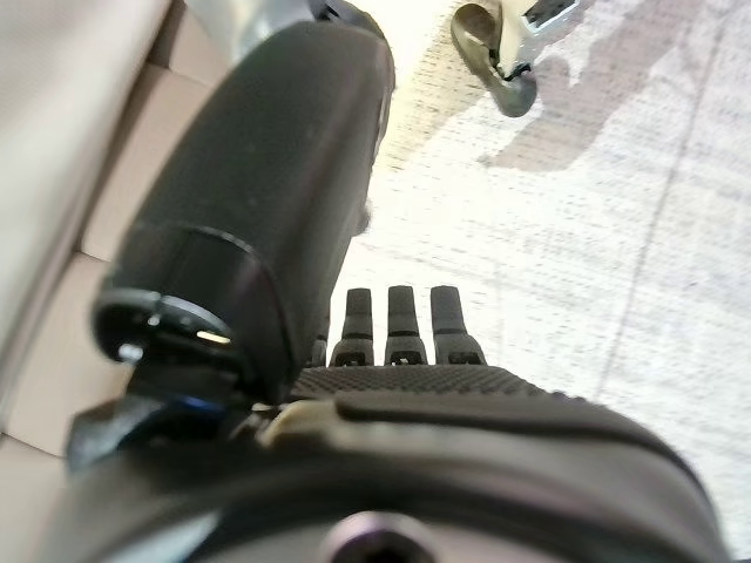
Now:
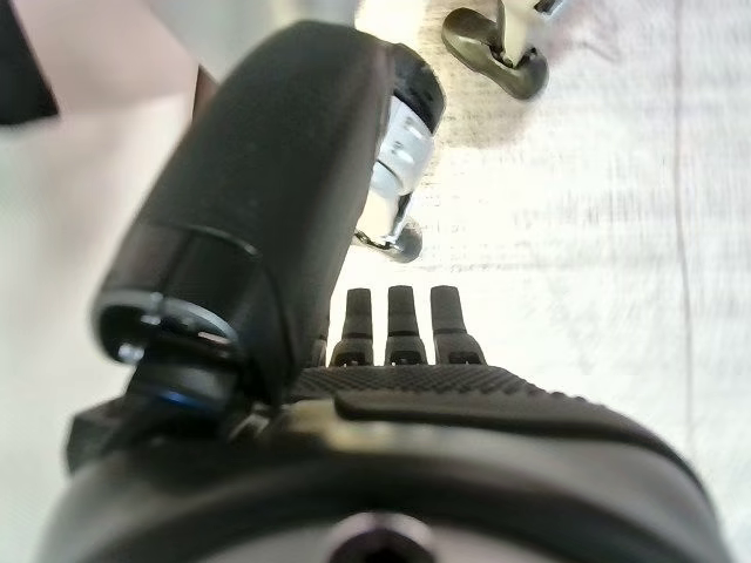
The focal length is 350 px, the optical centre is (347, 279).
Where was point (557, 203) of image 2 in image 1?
[499, 233]
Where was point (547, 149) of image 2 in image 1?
[511, 180]
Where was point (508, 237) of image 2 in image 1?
[443, 247]
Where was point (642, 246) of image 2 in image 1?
[553, 300]
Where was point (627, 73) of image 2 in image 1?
[613, 137]
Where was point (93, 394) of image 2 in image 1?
out of view
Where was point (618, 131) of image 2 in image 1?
[581, 189]
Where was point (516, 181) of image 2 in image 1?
[472, 199]
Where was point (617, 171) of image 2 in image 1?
[563, 225]
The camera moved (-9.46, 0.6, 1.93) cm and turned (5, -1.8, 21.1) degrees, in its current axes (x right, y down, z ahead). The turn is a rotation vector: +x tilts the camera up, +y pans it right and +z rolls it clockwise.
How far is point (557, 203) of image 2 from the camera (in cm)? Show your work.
Same point in image 1: (499, 233)
Lens distortion: small
Corrected for the turn = (499, 233) rotated by (-5, 1.8, -21.1) degrees = (488, 209)
Shift in x = 488 − 557 = -69 px
Pixels from centre = 488 − 347 = 141 px
Depth = (focal length × move right − pixels from centre × move ahead) ÷ shift = (350 × (-9.46) − 141 × 1.93) ÷ (-69) = (-3311 − 272.13) ÷ (-69) = -3583.13 ÷ (-69) = 51.9 cm
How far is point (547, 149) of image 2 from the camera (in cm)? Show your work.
Same point in image 1: (511, 180)
Lens distortion: small
Corrected for the turn = (511, 180) rotated by (-5, 1.8, -21.1) degrees = (479, 157)
Shift in x = 479 − 547 = -68 px
Pixels from centre = 479 − 347 = 132 px
Depth = (focal length × move right − pixels from centre × move ahead) ÷ shift = (350 × (-9.46) − 132 × 1.93) ÷ (-68) = (-3311 − 254.76) ÷ (-68) = -3565.76 ÷ (-68) = 52.4 cm
